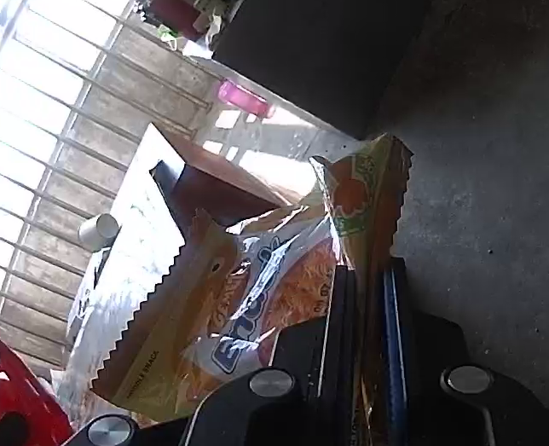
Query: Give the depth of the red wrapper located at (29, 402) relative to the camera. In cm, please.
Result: 23.7 cm
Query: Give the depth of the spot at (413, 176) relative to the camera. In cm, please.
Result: 98.9 cm
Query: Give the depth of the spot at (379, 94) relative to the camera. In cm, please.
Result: 117.3 cm
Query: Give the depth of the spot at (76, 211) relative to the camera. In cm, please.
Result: 243.7 cm
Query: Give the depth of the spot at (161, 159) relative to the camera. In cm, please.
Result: 90.6 cm
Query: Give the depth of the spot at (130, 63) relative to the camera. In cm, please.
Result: 225.4 cm
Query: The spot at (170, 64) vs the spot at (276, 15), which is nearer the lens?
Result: the spot at (276, 15)
